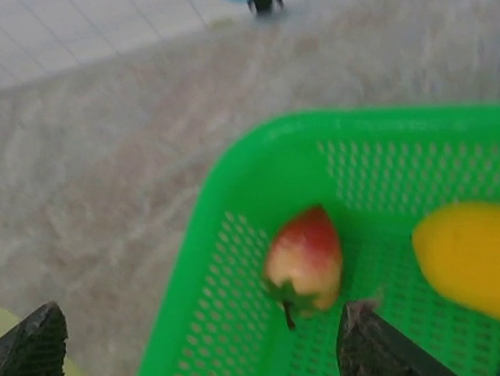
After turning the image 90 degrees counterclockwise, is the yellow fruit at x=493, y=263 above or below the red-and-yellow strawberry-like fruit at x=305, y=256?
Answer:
above
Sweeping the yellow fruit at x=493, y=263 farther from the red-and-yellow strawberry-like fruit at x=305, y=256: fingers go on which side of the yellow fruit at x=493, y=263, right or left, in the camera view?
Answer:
left
